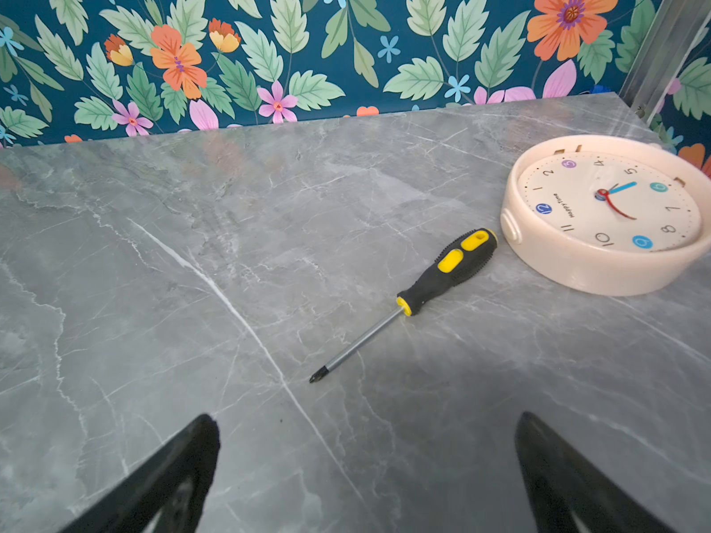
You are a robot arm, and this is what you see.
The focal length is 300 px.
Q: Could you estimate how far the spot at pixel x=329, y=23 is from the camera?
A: 34.2 centimeters.
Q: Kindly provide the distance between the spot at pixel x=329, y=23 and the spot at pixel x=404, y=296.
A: 32.4 centimeters.
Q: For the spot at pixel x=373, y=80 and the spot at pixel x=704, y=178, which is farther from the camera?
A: The spot at pixel x=373, y=80.
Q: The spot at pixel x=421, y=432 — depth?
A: 16.4 centimeters.
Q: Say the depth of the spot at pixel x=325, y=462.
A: 16.3 centimeters.
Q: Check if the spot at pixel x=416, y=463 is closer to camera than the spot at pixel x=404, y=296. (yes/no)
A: Yes.
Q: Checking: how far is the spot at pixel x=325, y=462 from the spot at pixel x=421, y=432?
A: 5.4 centimeters.
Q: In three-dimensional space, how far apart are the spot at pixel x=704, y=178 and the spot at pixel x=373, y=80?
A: 32.6 centimeters.
